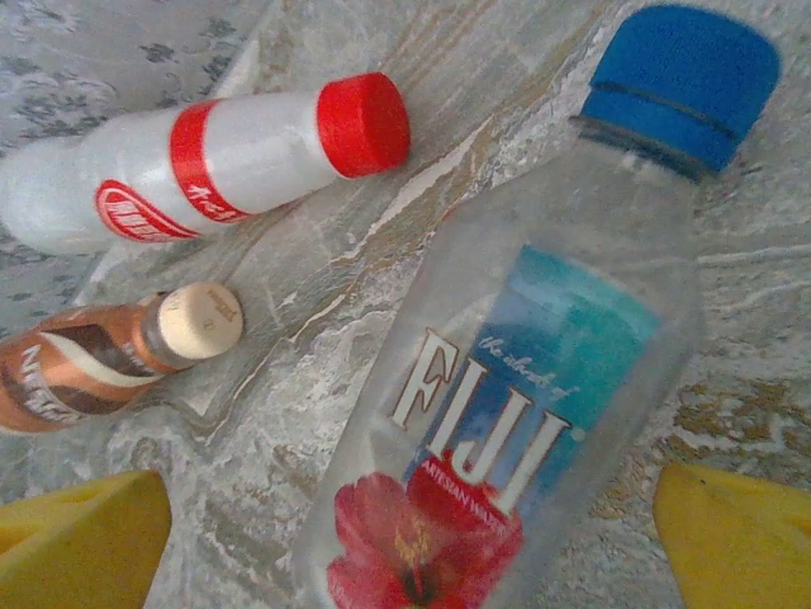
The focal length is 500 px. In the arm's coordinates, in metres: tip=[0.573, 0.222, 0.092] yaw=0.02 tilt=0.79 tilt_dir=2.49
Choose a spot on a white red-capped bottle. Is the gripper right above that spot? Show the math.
White red-capped bottle: at (229, 157)
Spot straight below the gripper: (441, 479)
Error right in the picture: about -0.088 m
Error up in the picture: about 0.086 m
Picture right, in the arm's axes = (cos(yaw), sin(yaw)) = (cos(0.02), sin(0.02)) = (1.000, 0.020)
Picture up, in the arm's axes = (-sin(yaw), cos(yaw)) = (-0.020, 1.000)
Move = error right * picture right + error up * picture up = -0.088 * (1.000, 0.020) + 0.086 * (-0.020, 1.000) = (-0.090, 0.084) m
Goal = tip + move = (0.573, 0.222) + (-0.090, 0.084) = (0.483, 0.306) m
Length of the move = sqrt((-0.090)^2 + 0.084^2) = 0.123 m
Lined up (within 0.02 m)? 0.123 >= 0.02, so no
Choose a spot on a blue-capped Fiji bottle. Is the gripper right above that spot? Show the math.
Blue-capped Fiji bottle: at (532, 368)
Spot straight below the gripper: (441, 479)
Error right in the picture: about 0.020 m
Error up in the picture: about 0.024 m
Picture right, in the arm's axes = (cos(yaw), sin(yaw)) = (cos(0.02), sin(0.02)) = (1.000, 0.020)
Picture up, in the arm's axes = (-sin(yaw), cos(yaw)) = (-0.020, 1.000)
Move = error right * picture right + error up * picture up = 0.020 * (1.000, 0.020) + 0.024 * (-0.020, 1.000) = (0.020, 0.024) m
Goal = tip + move = (0.573, 0.222) + (0.020, 0.024) = (0.593, 0.246) m
Length of the move = sqrt(0.020^2 + 0.024^2) = 0.031 m
Lined up (within 0.02 m)? 0.031 >= 0.02, so no
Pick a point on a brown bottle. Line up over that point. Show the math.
Brown bottle: at (89, 362)
Spot straight below the gripper: (441, 479)
Error right in the picture: about -0.190 m
Error up in the picture: about 0.014 m
Picture right, in the arm's axes = (cos(yaw), sin(yaw)) = (cos(0.02), sin(0.02)) = (1.000, 0.020)
Picture up, in the arm's axes = (-sin(yaw), cos(yaw)) = (-0.020, 1.000)
Move = error right * picture right + error up * picture up = -0.190 * (1.000, 0.020) + 0.014 * (-0.020, 1.000) = (-0.190, 0.010) m
Goal = tip + move = (0.573, 0.222) + (-0.190, 0.010) = (0.383, 0.232) m
Length of the move = sqrt((-0.190)^2 + 0.010^2) = 0.190 m
Already lined up (within 0.02 m)? 0.190 >= 0.02, so no
